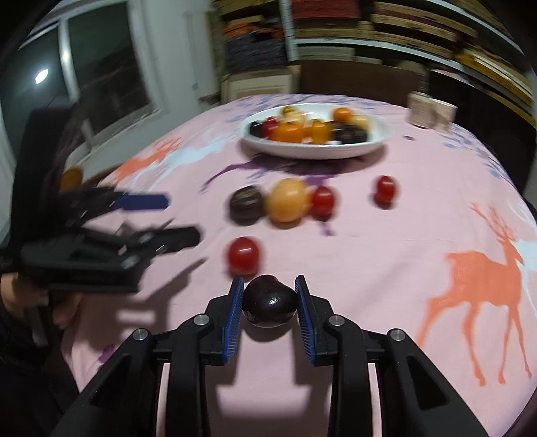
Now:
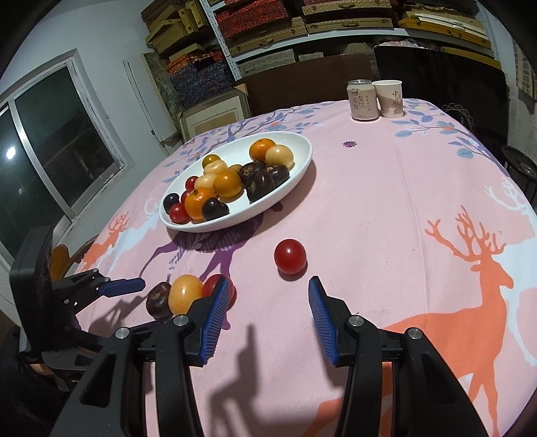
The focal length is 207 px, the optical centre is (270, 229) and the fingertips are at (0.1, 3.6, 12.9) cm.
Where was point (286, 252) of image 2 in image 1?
[387, 183]
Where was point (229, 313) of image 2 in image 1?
[335, 223]
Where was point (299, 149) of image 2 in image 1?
[377, 124]
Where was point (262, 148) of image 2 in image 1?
[345, 114]
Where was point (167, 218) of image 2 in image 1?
[253, 137]
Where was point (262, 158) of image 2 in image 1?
[343, 121]
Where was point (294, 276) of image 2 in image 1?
[390, 206]
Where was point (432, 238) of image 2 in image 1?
[474, 212]
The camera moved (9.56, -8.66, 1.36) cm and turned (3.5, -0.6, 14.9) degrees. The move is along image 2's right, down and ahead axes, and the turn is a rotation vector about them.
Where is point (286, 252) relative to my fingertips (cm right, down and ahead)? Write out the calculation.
Same point in image 1: (387, 183)
Lens distortion: too large to triangulate
Estimated depth ≈ 17.5 cm
Right of the camera = (x - centre x) * depth / focal length = (286 - 270) * 17.5 / 207 = 1.4 cm
Down from the camera = (y - centre y) * depth / focal length = (252 - 229) * 17.5 / 207 = 1.9 cm
From the fingertips = (right, down, depth) - fingertips = (1.4, 1.9, 17.5) - (0.1, 3.6, 12.9) = (1.3, -1.7, 4.6) cm
Between the fingers? no
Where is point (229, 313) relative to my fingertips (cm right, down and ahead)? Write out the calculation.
Same point in image 1: (335, 223)
Lens distortion: small
Without the rotation = (335, 223) rotated by (-3.5, 0.6, -14.9) degrees = (335, 219)
Shift in x = 335 - 229 = 106 px
Pixels from centre = 335 - 270 = 65 px
Depth = (focal length * move right - pixels from centre * move ahead) / shift = (207 * 9.56 - 65 * 1.36) / 106 = (1978.92 - 88.4) / 106 = 1890.52 / 106 = 17.8 cm
Right of the camera ≈ -3.7 cm
Down from the camera ≈ 7.8 cm
From the fingertips = (right, down, depth) - fingertips = (-3.7, 7.8, 17.8) - (0.1, 3.6, 12.9) = (-3.8, 4.2, 4.9) cm
Between the fingers? no
